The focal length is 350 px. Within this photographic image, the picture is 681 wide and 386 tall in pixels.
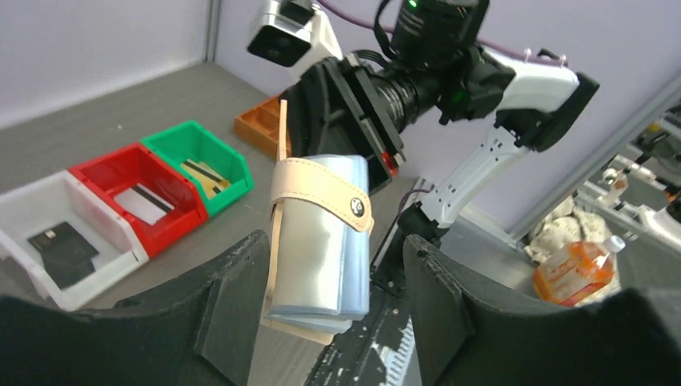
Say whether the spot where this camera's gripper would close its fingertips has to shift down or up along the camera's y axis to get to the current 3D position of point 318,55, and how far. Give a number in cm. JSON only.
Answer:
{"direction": "up", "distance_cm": 12.6}

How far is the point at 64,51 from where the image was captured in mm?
676

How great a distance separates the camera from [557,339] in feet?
0.155

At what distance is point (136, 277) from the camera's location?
1.730ft

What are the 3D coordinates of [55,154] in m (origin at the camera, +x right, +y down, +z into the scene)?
(-0.519, -0.074, 0.626)

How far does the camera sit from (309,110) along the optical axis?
24.9cm

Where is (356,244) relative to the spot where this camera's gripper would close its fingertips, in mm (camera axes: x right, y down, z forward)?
(11, 8, 33)

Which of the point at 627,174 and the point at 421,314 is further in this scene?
the point at 627,174

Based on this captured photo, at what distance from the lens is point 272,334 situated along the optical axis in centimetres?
53.9

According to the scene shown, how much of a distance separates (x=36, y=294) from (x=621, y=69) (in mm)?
1042

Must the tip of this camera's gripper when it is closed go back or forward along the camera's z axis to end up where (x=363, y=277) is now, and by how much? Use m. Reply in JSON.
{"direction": "forward", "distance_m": 0.033}

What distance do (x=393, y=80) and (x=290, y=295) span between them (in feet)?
0.637

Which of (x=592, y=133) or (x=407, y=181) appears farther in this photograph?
(x=407, y=181)

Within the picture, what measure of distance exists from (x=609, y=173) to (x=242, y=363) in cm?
144.8

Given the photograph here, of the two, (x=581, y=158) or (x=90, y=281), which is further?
(x=581, y=158)

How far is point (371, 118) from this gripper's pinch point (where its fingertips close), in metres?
0.132

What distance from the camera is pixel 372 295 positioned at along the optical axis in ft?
2.134

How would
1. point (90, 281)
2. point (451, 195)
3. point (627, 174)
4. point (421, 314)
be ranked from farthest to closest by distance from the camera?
1. point (627, 174)
2. point (451, 195)
3. point (90, 281)
4. point (421, 314)

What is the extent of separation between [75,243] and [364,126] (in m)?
0.519

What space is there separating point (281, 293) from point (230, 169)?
57.2 centimetres

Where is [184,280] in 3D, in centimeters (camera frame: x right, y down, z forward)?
(-4.1, 2.2, 9.1)

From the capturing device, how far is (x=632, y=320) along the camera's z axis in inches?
1.43

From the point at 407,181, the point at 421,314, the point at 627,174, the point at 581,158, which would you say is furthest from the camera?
the point at 627,174

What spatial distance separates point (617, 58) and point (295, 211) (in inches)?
30.52

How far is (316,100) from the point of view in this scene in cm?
24.3

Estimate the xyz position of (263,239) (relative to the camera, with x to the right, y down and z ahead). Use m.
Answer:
(-0.031, 0.017, 0.137)

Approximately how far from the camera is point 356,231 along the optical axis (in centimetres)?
17.8
